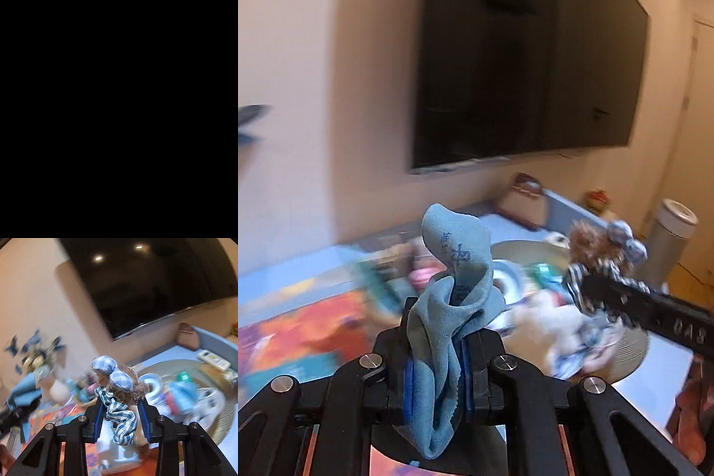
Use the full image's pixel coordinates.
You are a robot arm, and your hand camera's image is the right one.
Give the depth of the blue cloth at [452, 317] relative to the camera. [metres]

That's 0.091 m.

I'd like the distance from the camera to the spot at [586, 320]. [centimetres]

Maybe 29.7 cm.

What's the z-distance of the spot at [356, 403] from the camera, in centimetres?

5.8 cm or so.

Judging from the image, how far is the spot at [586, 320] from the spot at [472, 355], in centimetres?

Approximately 25.0 cm.

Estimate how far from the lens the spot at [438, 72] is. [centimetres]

I'd estimate 33.9 cm.

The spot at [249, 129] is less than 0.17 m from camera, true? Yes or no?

No

